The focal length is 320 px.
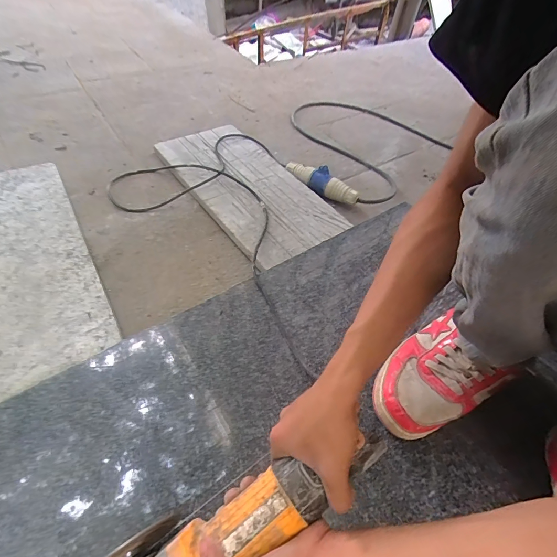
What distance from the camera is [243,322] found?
49.3 cm

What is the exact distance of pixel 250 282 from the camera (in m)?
0.539

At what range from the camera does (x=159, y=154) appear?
798mm

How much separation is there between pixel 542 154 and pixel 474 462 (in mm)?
413

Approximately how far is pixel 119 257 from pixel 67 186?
25.8cm

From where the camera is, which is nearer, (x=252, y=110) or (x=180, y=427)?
(x=180, y=427)

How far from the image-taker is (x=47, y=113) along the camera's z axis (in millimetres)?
887

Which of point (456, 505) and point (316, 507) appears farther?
point (456, 505)

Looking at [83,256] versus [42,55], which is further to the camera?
[42,55]

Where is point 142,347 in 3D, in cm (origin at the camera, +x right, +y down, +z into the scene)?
(-19.1, 9.8, 45.0)

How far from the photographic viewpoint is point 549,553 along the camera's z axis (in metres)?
0.203

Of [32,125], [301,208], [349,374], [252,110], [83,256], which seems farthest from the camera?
[252,110]

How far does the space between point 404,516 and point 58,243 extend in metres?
0.679

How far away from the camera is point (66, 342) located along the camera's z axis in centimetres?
47.3

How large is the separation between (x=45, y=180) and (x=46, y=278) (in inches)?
11.54

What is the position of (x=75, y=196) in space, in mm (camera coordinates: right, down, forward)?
(-450, -182, 709)

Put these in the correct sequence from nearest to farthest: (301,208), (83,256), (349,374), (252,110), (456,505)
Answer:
(349,374), (456,505), (83,256), (301,208), (252,110)

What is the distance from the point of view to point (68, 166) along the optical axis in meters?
0.771

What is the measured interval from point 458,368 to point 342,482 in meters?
0.232

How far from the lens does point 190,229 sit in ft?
2.210

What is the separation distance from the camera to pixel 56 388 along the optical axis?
41.2cm

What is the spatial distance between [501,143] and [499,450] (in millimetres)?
434

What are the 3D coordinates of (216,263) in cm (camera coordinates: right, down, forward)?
(-12.2, -3.1, 63.1)
